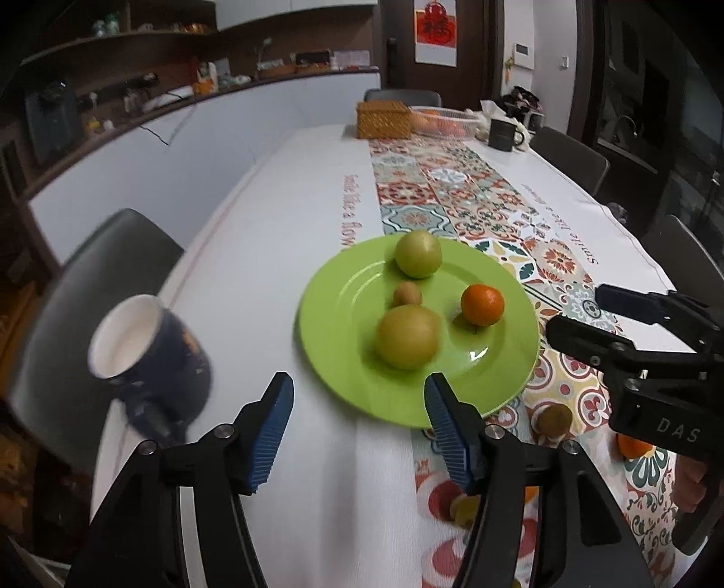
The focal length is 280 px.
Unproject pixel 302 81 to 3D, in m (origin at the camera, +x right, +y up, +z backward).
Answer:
(-0.356, 1.426, -1.296)

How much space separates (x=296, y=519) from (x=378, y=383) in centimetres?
11.9

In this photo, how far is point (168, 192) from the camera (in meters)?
0.84

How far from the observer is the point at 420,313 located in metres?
0.20

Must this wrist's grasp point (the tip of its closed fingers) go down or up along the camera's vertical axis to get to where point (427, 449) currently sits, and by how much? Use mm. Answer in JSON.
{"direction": "down", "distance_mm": 67}

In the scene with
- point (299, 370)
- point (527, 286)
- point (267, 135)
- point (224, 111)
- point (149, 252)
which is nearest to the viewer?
point (299, 370)

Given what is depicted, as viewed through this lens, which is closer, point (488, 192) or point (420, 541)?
point (420, 541)

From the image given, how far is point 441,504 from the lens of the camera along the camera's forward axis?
149 millimetres

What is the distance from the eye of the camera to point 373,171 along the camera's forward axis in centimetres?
51.5

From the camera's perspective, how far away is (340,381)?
7.78 inches

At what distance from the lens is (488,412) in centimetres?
17.1

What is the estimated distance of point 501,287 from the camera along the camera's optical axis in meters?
0.26

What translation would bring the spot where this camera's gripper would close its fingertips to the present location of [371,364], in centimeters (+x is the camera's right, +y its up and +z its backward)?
(1.0, -1.1, -8.9)

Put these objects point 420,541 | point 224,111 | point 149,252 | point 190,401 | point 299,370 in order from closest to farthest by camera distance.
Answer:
1. point 420,541
2. point 190,401
3. point 299,370
4. point 149,252
5. point 224,111

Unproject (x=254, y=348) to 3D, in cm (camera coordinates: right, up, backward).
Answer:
(-9.6, -3.8, -24.3)

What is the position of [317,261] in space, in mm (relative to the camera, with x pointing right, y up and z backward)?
(-49, 55, -323)

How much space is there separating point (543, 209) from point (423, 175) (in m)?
0.25

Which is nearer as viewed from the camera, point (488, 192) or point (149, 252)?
point (149, 252)

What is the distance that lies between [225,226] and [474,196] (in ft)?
1.40

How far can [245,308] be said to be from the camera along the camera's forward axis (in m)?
0.28

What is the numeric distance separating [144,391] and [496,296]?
0.28 m

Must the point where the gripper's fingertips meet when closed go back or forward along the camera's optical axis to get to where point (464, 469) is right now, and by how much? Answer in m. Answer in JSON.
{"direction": "back", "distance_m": 0.061}

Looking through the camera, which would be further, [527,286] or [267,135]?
[267,135]

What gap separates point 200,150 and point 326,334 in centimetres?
129.5

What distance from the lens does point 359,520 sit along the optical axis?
0.478ft

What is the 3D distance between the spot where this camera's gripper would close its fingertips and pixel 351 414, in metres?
0.08

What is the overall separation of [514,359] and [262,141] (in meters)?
1.98
